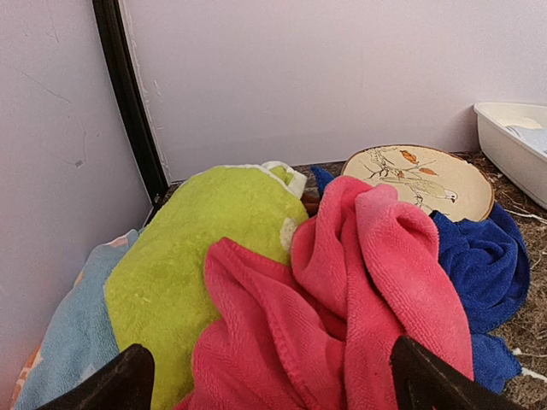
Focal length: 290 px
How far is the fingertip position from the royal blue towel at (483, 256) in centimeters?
It measures 22.7cm.
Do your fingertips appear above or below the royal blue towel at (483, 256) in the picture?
In the picture, the fingertips are below the royal blue towel at (483, 256).
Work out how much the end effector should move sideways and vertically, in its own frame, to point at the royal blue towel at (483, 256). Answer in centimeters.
You'd move 19.3cm to the right and 4.1cm down.
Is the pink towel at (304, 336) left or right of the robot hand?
Right.
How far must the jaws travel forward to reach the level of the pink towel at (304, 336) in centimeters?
2.1cm ahead.
